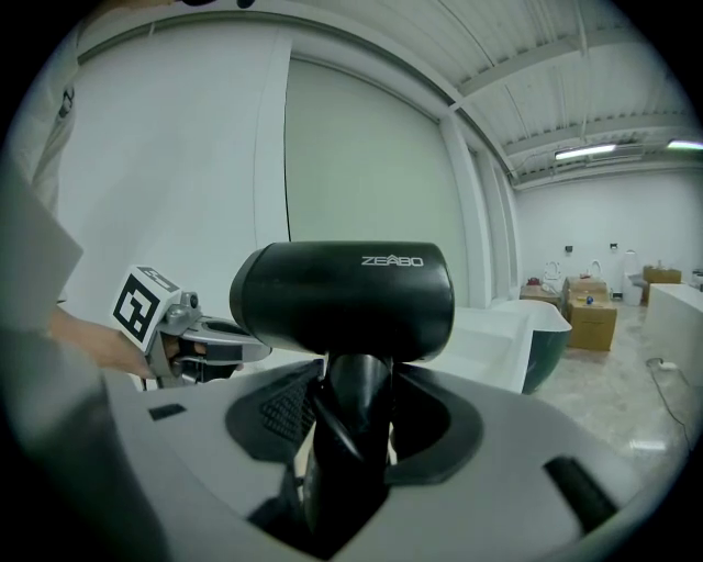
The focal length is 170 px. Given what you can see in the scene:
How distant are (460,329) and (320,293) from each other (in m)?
0.72

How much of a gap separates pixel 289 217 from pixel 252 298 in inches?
23.75

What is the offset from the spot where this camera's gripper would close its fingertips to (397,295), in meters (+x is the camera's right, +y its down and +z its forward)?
(0.030, -0.045, -0.020)

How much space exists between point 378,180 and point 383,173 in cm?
7.8

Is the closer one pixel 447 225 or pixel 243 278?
pixel 243 278

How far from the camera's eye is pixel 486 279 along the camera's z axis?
136.2 centimetres

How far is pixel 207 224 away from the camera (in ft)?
1.17

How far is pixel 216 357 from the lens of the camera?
14.0 centimetres

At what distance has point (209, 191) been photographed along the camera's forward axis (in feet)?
1.15

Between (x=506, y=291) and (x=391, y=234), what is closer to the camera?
(x=391, y=234)

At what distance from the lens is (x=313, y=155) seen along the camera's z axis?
0.65 meters

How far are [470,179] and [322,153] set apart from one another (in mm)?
1484

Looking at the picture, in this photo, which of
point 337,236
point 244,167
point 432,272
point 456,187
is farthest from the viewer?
point 456,187

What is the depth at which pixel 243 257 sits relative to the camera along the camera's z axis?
41.3 cm

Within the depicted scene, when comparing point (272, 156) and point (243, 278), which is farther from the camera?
point (272, 156)

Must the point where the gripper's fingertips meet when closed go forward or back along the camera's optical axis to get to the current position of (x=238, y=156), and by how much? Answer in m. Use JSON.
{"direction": "forward", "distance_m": 0.276}

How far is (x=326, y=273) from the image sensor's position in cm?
9.5

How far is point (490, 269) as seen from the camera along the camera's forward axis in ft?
4.68

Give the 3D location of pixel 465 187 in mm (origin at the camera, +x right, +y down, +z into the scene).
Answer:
(1103, -933, 1348)

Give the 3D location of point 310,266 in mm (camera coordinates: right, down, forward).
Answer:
(-27, -9, 98)

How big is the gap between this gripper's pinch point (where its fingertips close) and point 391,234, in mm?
875

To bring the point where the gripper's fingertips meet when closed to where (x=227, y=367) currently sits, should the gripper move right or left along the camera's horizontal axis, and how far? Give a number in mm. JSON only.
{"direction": "left", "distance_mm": 150}

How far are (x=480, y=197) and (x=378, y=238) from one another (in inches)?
56.46

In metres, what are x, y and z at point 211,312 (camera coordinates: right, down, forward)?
(-0.392, 0.088, 0.368)

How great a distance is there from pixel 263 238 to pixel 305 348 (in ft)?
1.45

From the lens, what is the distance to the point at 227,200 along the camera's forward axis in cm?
38.1

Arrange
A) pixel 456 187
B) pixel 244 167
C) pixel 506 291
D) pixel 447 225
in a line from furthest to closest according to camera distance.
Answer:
1. pixel 506 291
2. pixel 456 187
3. pixel 447 225
4. pixel 244 167
